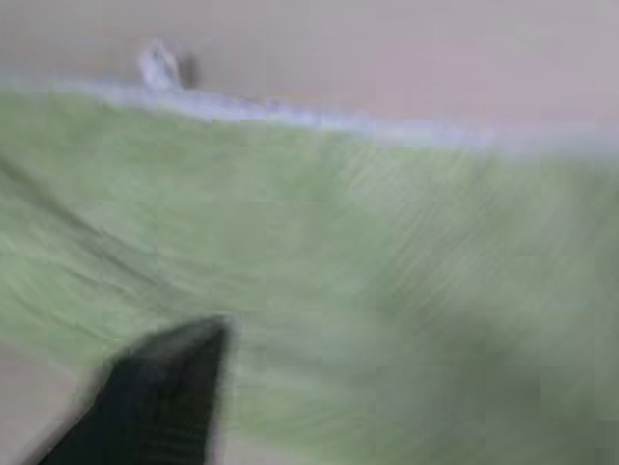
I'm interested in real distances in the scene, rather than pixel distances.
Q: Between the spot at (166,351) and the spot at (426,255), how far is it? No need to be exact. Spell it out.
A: Four inches
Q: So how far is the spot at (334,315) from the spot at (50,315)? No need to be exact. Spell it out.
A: Four inches
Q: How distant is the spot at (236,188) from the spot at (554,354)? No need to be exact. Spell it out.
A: Five inches
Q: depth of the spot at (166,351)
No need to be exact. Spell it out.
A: Three inches
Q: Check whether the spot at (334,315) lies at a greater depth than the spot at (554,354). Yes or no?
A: Yes
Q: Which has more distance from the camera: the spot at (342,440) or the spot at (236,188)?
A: The spot at (236,188)
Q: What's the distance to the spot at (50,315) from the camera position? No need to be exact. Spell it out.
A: Nine inches
